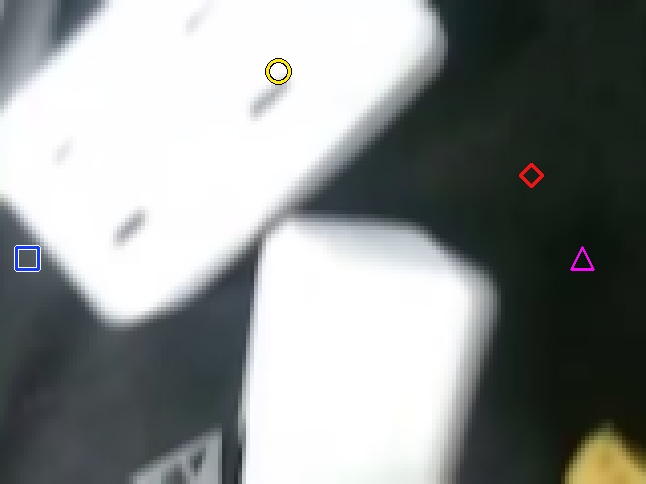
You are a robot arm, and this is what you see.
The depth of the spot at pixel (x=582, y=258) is 11.6 cm.
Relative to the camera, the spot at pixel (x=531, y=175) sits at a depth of 11.5 cm.
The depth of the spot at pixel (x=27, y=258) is 12.8 cm.
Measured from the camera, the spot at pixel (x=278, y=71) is 10.3 cm away.
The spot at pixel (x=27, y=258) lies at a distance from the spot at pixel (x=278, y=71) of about 4.9 cm.
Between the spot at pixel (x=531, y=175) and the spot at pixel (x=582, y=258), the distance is 1.2 cm.
